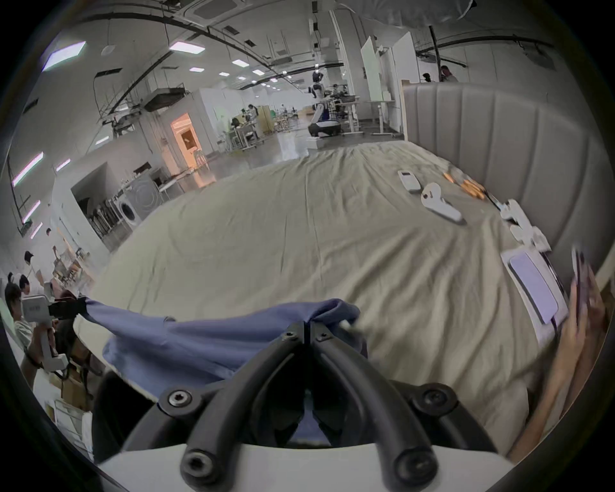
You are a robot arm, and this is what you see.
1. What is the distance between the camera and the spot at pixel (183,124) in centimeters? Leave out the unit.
497.7
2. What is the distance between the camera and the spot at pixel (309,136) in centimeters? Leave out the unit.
396.9
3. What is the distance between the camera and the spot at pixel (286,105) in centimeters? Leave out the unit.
529.4
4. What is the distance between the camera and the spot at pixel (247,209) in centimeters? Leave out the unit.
61.0
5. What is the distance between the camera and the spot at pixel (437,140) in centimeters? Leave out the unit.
57.5
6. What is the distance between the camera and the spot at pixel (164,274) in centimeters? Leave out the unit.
44.4
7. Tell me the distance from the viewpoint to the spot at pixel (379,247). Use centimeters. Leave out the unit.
35.3
